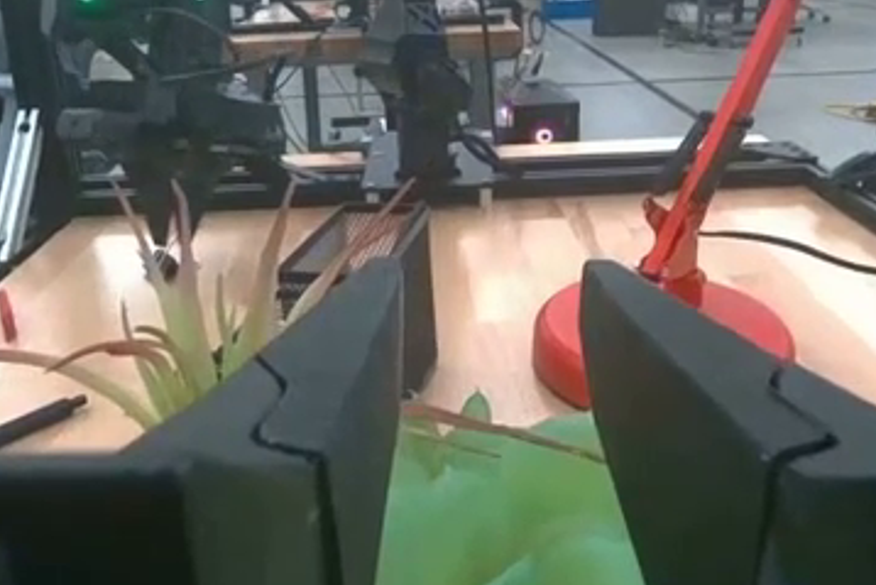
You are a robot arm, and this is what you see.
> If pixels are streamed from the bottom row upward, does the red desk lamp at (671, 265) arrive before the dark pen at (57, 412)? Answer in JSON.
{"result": "no"}
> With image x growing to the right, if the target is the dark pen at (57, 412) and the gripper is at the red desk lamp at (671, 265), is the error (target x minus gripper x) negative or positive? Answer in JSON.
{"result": "negative"}
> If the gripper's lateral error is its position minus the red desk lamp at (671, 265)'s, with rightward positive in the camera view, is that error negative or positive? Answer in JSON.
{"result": "negative"}
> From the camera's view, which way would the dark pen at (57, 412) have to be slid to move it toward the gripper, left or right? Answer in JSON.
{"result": "right"}
